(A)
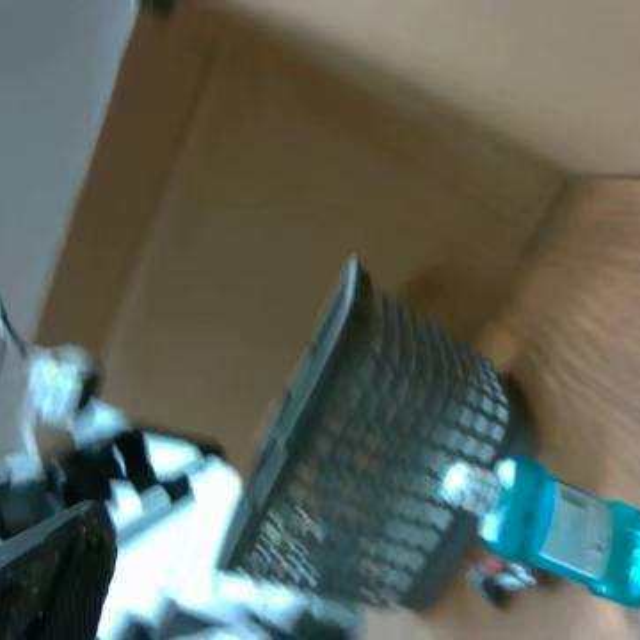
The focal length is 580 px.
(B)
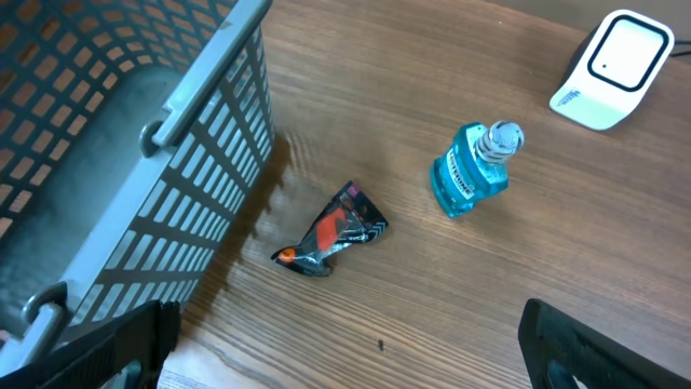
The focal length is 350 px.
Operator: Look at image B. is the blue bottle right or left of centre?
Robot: Right
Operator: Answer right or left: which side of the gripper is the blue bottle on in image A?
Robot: Right
